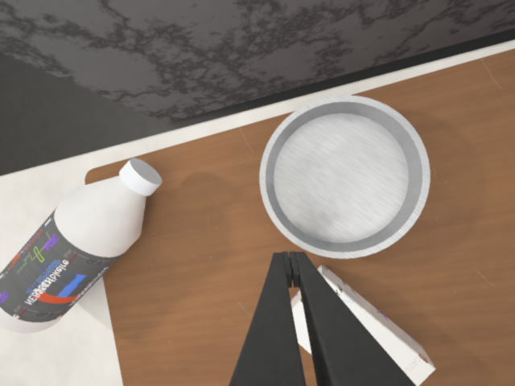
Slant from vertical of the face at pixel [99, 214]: 55°
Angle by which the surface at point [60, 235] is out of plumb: 88°
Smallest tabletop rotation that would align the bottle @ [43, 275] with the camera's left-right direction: 43°
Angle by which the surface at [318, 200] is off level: 0°
